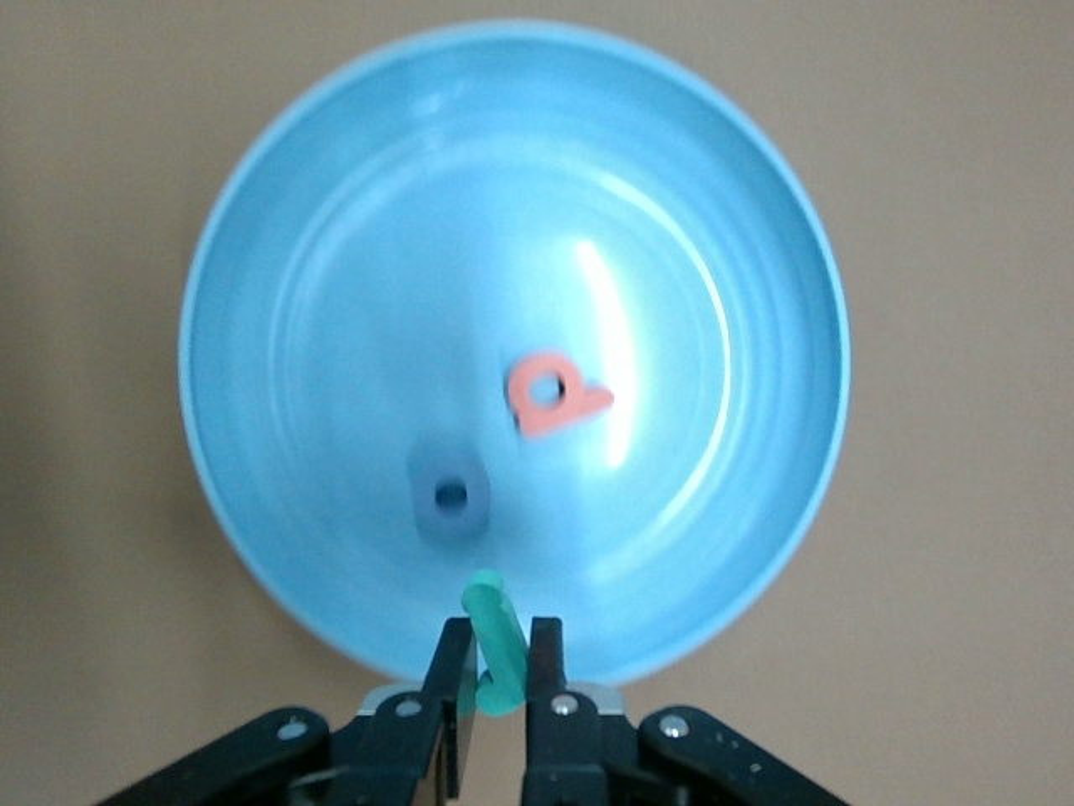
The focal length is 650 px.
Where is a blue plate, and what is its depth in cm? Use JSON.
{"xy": [497, 202], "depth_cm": 20.5}
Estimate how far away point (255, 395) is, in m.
0.197
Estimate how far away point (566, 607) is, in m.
0.213
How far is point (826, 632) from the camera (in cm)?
23.4
